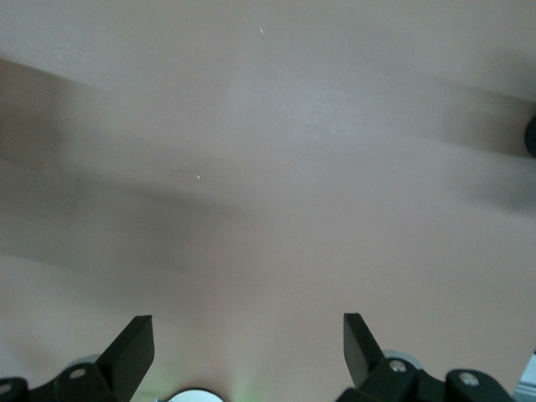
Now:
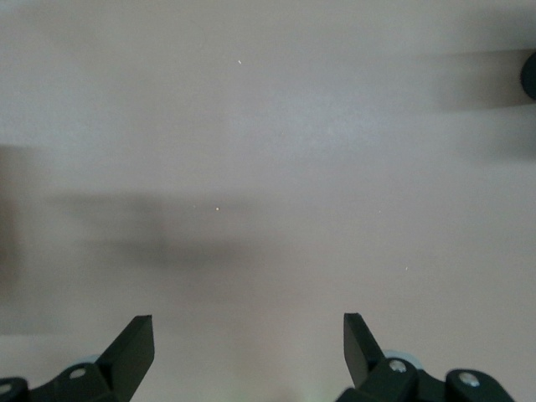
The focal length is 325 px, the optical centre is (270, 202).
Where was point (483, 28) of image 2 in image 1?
[509, 71]
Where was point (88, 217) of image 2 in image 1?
[56, 149]
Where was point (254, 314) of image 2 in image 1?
[208, 291]
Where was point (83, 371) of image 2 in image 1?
on the gripper
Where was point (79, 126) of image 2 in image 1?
[68, 47]
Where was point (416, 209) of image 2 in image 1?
[393, 229]
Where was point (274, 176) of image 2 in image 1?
[265, 159]
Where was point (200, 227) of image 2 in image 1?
[175, 191]
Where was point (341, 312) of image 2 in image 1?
[294, 309]
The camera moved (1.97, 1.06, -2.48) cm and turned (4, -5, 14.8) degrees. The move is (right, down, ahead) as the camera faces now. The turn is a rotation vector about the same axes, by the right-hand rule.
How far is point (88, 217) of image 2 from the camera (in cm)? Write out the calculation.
Same point in image 1: (56, 149)
Lens distortion: small
With the camera's turn undone = (56, 149) rotated by (-4, 5, -14.8) degrees = (92, 224)
Shift in y = 224 - 217 = 7 px, too small to triangulate
Estimated depth ≈ 63.7 cm
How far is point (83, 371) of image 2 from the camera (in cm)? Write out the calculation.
Same point in image 1: it moves with the camera, so can't triangulate
Estimated depth ≈ 11.1 cm
